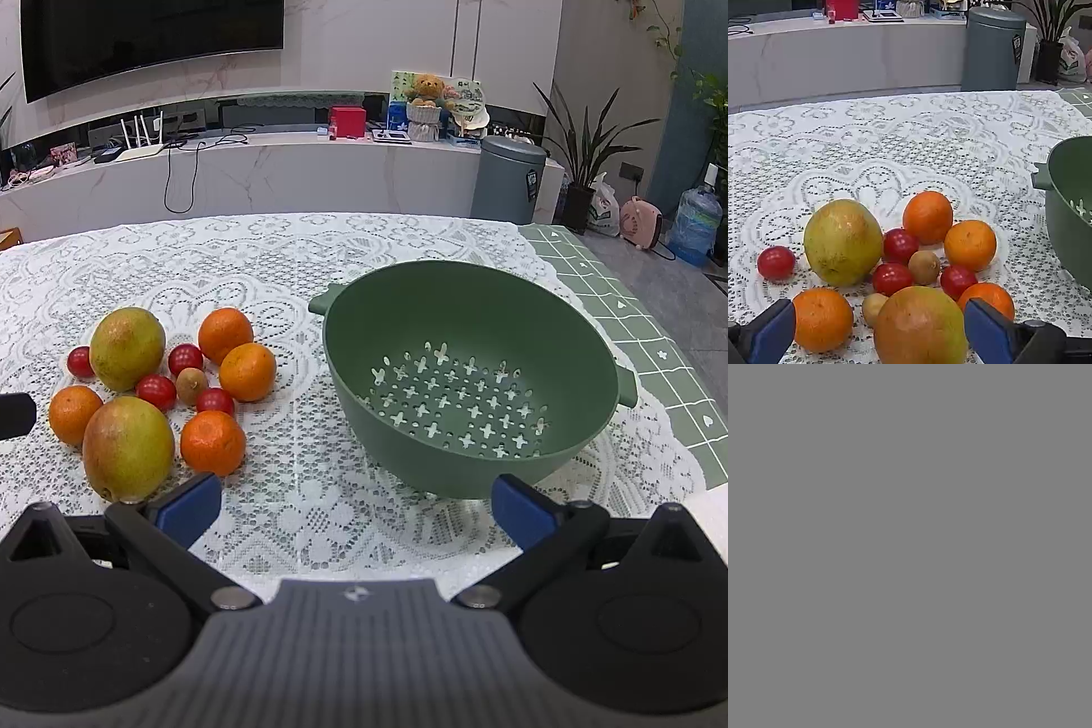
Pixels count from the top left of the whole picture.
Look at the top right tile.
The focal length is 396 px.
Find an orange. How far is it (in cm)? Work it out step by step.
Position in the image: (823, 319)
Edges: (823, 287), (824, 353)
Size in pixels = √((824 − 823)² + (353 − 287)²) = 66 px
Physical size ≈ 4.6 cm
Distance from the camera = focal length × physical size ÷ size in pixels = 396 × 4.6 ÷ 66 = 27.6 cm
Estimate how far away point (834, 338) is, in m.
0.257
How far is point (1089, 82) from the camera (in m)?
1.951
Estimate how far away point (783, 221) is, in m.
0.383
